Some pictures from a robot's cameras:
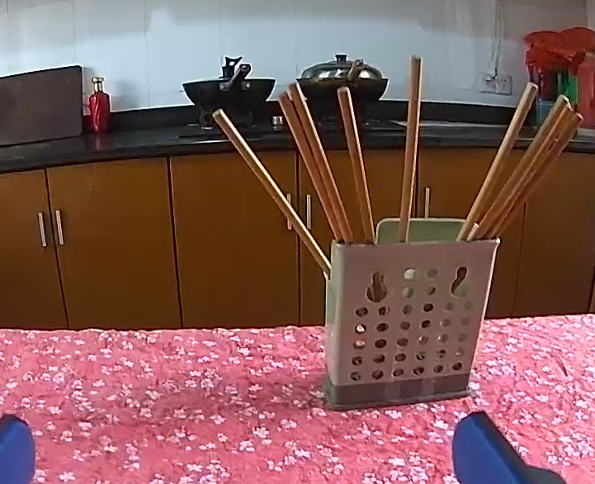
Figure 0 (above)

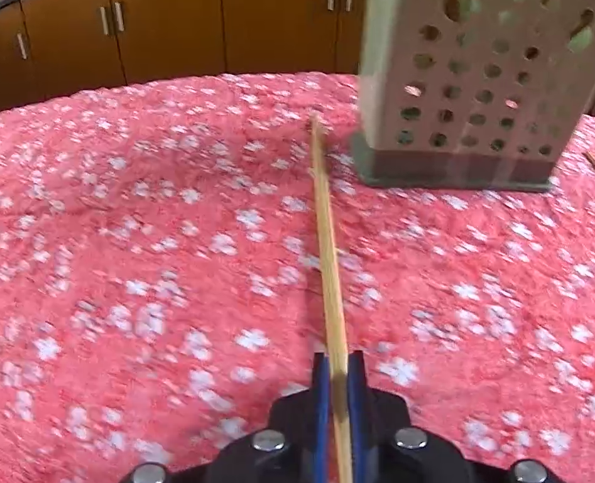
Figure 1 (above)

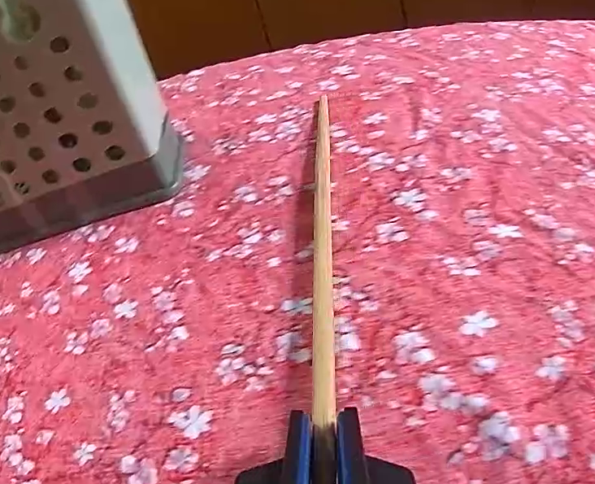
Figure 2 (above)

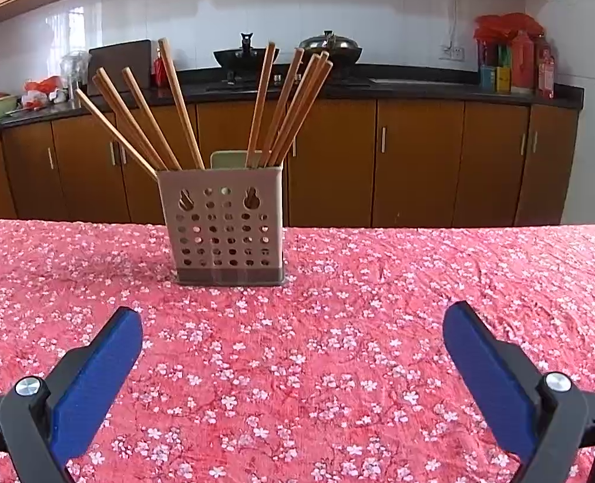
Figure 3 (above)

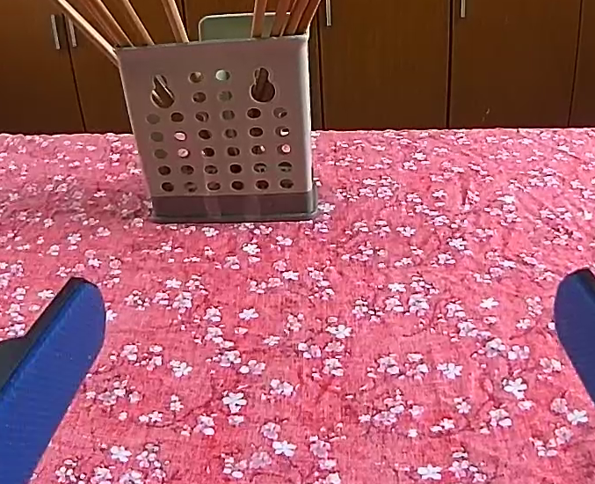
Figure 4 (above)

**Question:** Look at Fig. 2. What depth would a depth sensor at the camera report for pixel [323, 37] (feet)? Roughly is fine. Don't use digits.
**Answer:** four feet

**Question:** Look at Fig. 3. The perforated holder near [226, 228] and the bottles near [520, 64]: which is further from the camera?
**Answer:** the bottles

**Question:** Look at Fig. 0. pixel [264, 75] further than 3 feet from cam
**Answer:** yes

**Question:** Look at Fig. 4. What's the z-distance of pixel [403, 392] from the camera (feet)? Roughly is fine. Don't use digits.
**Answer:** one foot

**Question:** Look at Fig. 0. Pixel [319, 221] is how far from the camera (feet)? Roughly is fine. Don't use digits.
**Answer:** five feet

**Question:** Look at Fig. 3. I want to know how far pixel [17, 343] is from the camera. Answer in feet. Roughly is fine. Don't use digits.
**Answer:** one foot

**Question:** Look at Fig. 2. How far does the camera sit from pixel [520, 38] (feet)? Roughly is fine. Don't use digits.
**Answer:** one foot

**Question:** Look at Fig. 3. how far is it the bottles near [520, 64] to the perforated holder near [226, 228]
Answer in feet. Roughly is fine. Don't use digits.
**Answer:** six feet

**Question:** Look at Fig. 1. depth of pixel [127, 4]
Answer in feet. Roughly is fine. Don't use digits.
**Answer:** three feet

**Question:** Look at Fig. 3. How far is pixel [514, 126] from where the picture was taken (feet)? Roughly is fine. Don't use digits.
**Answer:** five feet

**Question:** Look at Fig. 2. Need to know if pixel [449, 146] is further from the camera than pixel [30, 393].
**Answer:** yes

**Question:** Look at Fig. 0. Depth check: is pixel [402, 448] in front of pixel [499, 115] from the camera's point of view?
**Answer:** yes

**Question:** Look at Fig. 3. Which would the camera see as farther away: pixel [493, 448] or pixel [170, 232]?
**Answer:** pixel [170, 232]

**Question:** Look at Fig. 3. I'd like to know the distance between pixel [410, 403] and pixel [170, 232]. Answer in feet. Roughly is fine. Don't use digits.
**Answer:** one foot

